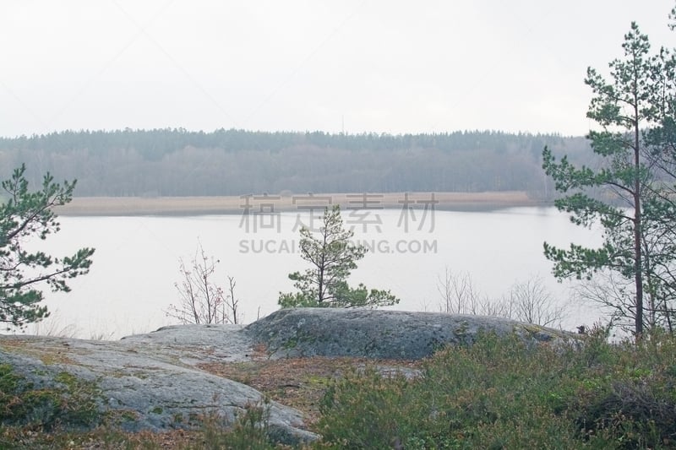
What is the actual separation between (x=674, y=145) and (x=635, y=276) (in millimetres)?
2984

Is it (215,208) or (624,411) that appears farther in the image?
(215,208)

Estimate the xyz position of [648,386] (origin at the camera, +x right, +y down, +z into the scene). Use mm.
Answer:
(2027, 1053, 4059)

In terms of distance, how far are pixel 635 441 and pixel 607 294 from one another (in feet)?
52.7

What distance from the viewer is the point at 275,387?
611 centimetres

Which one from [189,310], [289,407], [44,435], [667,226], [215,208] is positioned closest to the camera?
[44,435]

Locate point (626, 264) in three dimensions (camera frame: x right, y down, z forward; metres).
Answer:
(6.17, 0.85, 13.30)

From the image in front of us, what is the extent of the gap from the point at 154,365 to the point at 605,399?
3.73 metres

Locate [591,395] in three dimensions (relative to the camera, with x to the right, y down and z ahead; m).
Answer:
(1.69, 1.14, 4.15)

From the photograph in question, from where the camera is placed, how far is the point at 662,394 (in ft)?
13.0

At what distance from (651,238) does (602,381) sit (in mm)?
10906

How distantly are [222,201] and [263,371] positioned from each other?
5977 cm

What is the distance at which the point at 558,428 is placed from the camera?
12.2 feet

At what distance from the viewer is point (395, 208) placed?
64500 millimetres

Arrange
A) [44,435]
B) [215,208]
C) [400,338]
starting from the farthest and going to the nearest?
1. [215,208]
2. [400,338]
3. [44,435]

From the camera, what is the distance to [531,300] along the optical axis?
23281 mm

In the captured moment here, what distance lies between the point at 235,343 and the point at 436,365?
4.12m

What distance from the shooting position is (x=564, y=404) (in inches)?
165

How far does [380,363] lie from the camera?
23.9 ft

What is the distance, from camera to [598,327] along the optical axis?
5.93 m

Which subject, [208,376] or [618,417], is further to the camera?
[208,376]

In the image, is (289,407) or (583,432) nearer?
(583,432)

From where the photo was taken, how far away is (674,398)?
154 inches
